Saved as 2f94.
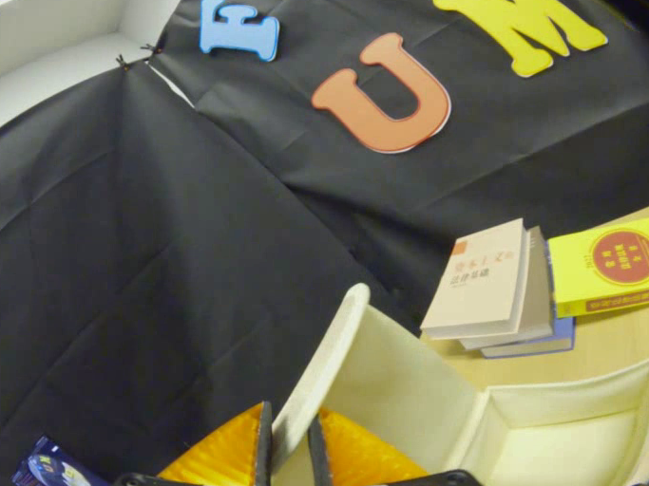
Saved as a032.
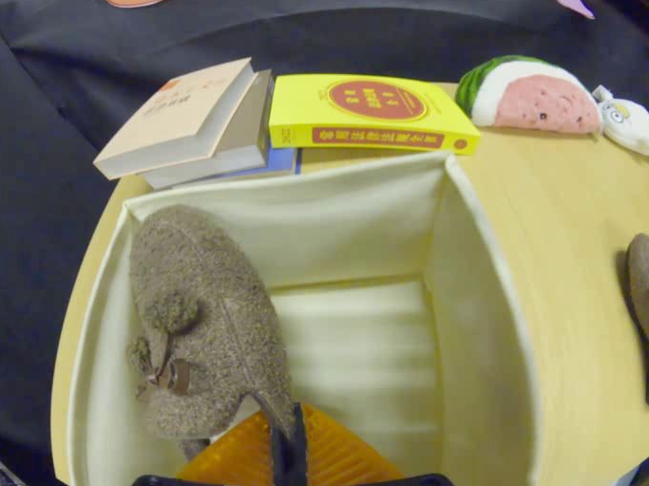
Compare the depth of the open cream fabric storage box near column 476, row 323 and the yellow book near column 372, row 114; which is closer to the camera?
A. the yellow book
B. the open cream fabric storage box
B.
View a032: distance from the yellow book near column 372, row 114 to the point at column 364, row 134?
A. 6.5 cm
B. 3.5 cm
B.
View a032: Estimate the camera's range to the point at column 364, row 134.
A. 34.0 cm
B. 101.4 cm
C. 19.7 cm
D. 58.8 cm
A.
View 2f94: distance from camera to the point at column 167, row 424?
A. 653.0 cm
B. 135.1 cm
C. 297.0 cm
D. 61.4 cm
D.
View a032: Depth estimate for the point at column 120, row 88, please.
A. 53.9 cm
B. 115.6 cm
A.
